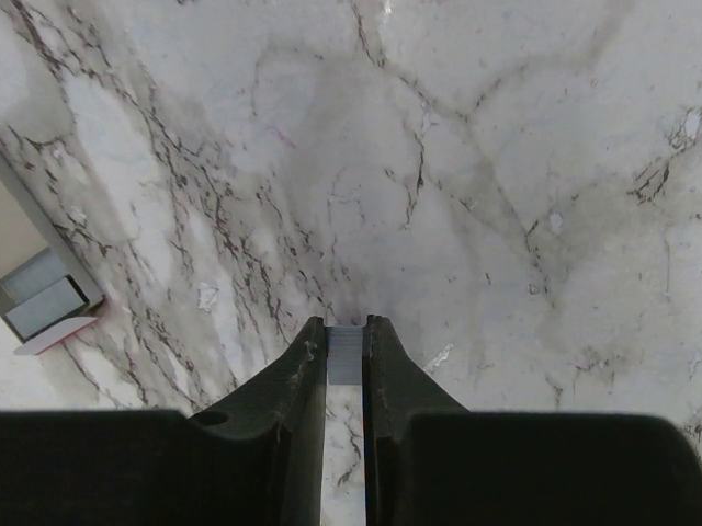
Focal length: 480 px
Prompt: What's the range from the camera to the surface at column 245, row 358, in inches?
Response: 7.2 in

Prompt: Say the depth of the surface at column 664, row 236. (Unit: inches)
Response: 5.5 in

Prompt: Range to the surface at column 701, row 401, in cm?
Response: 15.2 cm

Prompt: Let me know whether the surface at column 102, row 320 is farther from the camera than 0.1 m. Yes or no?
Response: yes

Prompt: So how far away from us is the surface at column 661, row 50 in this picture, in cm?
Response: 12.6 cm

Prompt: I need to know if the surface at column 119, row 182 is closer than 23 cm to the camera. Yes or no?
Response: yes

